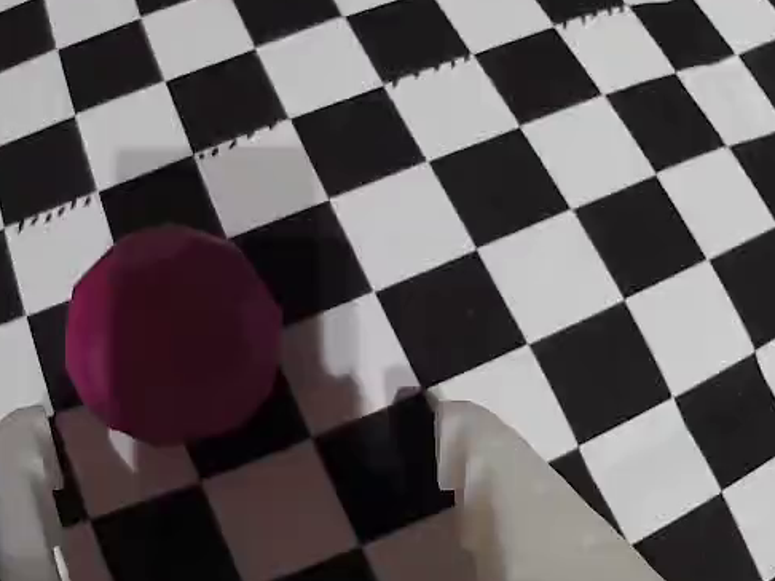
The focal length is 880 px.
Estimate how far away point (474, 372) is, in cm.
14.7
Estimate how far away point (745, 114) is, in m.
0.170
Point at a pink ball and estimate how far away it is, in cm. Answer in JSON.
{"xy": [173, 340], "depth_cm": 12.0}
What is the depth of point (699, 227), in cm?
15.9
